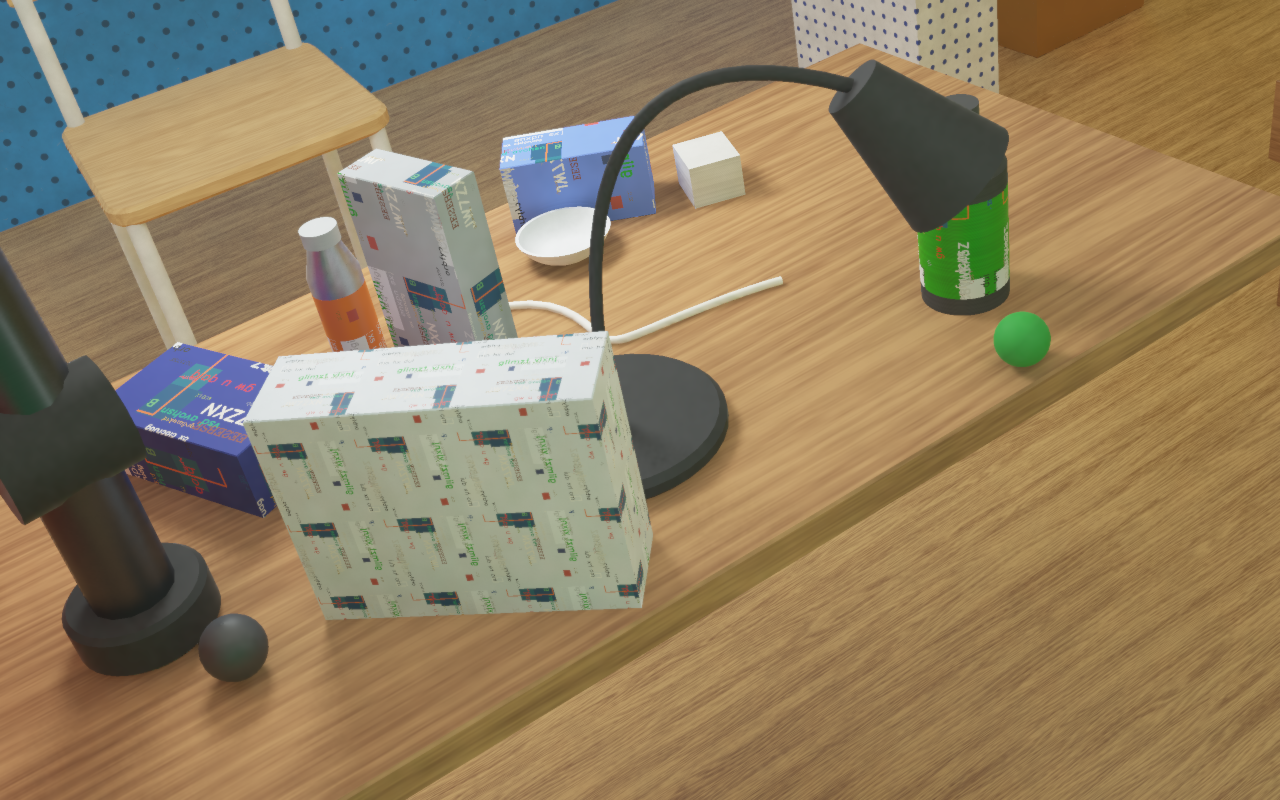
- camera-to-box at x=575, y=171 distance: 127.1 cm
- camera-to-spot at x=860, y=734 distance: 163.1 cm
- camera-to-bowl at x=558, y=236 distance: 128.6 cm
